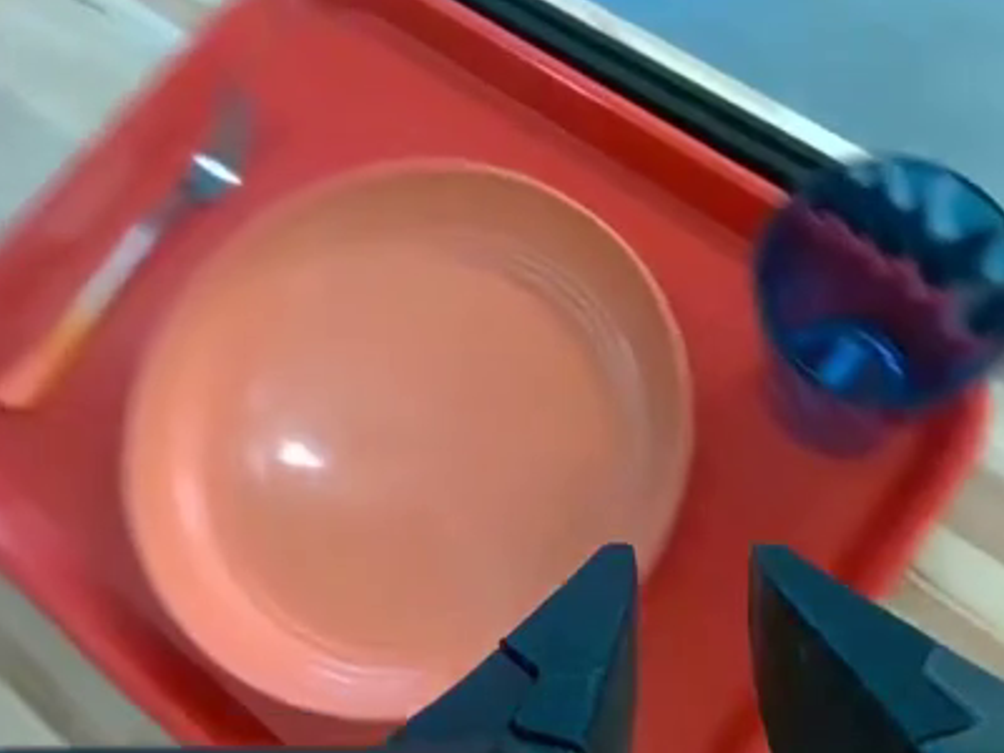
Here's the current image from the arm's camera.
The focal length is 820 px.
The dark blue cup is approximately 8.8 cm in width.
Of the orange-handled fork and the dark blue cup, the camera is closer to the dark blue cup.
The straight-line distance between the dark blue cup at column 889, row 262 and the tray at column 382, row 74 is 30.2 cm.
